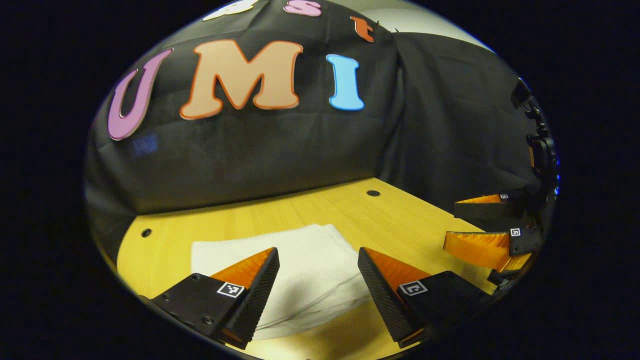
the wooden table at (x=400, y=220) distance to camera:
41.2 centimetres
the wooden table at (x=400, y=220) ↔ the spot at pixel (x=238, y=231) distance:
44.8 centimetres
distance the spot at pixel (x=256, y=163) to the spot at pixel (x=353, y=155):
32.7 centimetres
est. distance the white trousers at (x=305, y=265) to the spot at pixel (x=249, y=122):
38.6 centimetres
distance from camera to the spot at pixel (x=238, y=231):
36.0 centimetres
